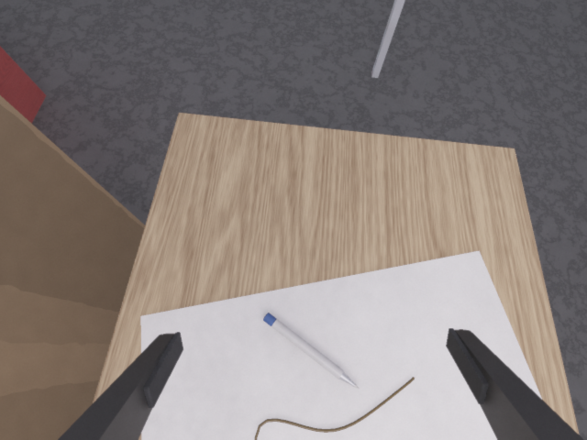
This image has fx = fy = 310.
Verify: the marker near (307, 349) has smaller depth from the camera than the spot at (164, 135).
Yes
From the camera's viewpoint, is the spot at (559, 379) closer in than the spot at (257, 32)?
Yes
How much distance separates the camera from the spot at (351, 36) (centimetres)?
In this image, the depth of the spot at (351, 36) is roughly 172.5 cm.
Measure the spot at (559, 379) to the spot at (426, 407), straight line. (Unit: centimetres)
Measured in 3D, the distance from the spot at (559, 379) to the spot at (426, 407) is 17.0 cm.
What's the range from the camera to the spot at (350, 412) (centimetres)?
The image puts the spot at (350, 412) at a depth of 33.5 cm.
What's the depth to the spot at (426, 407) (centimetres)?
The spot at (426, 407) appears at a camera distance of 33.9 cm.
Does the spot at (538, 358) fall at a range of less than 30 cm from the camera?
No
